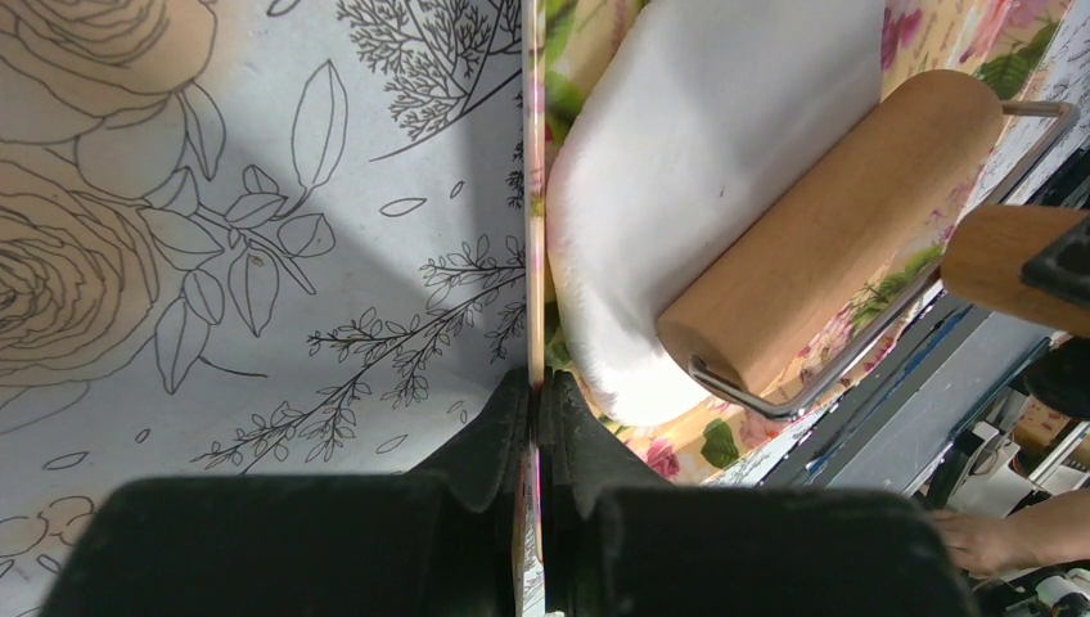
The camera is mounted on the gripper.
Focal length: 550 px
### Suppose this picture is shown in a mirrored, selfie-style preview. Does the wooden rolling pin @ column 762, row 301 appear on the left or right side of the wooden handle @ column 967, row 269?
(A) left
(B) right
(B) right

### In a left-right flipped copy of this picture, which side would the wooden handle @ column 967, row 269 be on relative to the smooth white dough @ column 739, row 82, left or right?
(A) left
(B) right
(A) left

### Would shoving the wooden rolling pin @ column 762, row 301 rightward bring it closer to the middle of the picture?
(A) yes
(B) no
(B) no

